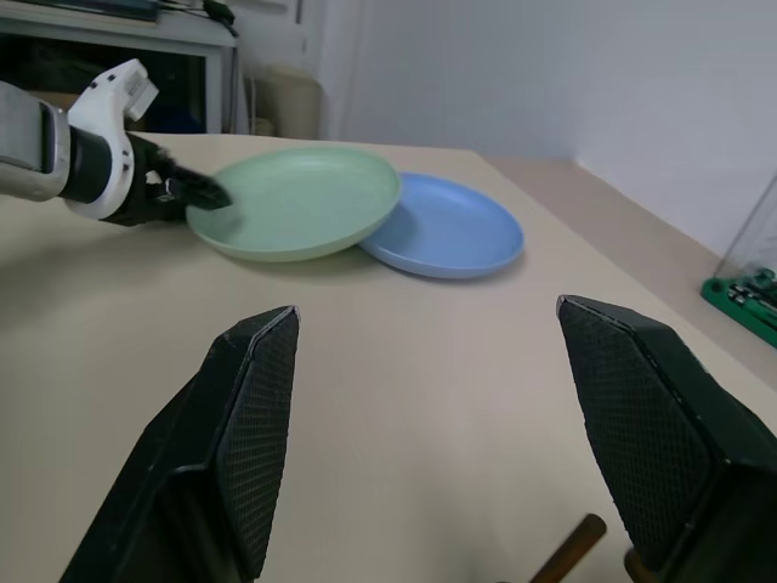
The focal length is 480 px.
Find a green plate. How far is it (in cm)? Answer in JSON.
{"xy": [308, 203], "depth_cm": 47.8}
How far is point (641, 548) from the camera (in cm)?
7.0
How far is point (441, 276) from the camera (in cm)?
41.8
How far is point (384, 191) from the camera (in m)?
0.464
